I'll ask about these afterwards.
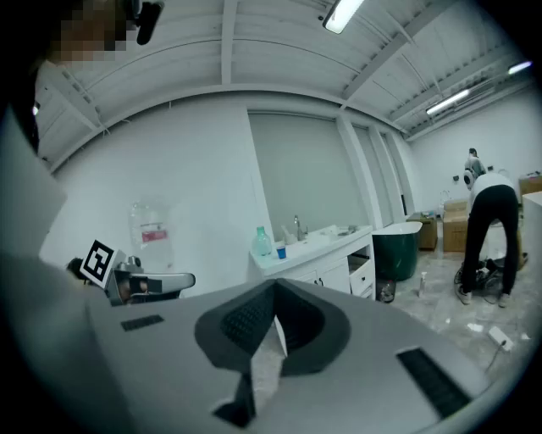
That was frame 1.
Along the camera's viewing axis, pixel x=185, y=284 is 0.18 m out.
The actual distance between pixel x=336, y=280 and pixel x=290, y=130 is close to 1.86 m.
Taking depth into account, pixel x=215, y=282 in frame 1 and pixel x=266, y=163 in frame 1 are 1.39 m apart.
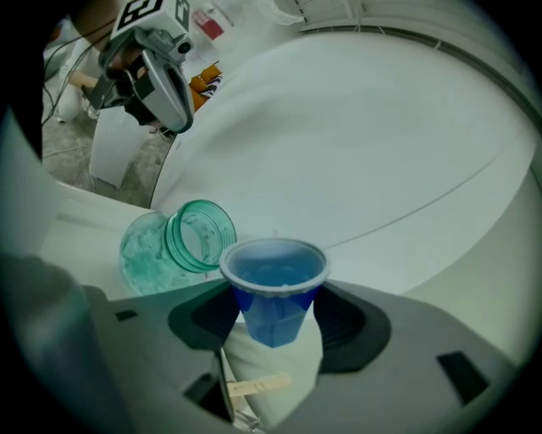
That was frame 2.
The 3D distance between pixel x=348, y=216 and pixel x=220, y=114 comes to 0.82 m.
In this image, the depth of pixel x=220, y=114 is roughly 0.59 m.
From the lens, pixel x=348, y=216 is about 0.17 m away.
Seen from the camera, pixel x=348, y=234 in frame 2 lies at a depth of 0.16 m.
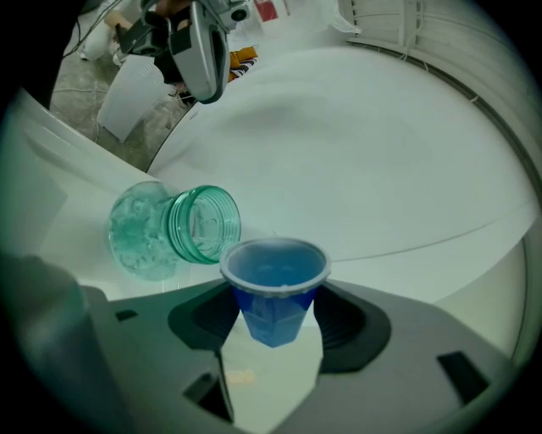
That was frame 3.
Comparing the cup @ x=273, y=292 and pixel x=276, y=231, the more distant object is pixel x=276, y=231.
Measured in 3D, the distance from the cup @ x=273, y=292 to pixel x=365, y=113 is 0.46 m.
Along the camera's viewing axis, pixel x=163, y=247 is 0.10 m out.
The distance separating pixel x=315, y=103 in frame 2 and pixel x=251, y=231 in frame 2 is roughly 0.37 m.
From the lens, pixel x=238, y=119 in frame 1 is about 1.27 m away.
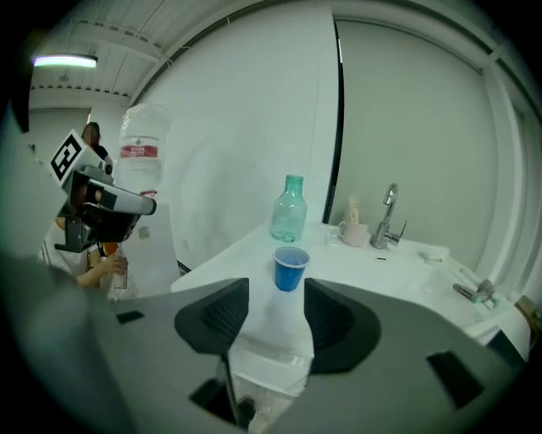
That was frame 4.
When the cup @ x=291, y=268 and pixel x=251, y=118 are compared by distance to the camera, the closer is the cup @ x=291, y=268.
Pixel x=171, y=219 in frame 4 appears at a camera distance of 1.09 m.
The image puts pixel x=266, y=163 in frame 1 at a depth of 1.46 m.
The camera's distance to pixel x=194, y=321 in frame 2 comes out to 0.04 m.
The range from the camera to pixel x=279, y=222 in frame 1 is 1.42 m.
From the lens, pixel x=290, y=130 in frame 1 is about 1.61 m away.
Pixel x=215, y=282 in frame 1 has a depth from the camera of 1.06 m.
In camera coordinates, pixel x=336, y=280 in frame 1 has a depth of 0.85 m.
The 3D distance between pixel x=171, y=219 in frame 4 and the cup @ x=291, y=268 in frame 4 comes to 1.37 m.
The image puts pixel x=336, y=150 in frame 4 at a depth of 0.53 m.
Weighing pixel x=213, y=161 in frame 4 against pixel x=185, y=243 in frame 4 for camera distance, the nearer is pixel x=213, y=161 in frame 4.
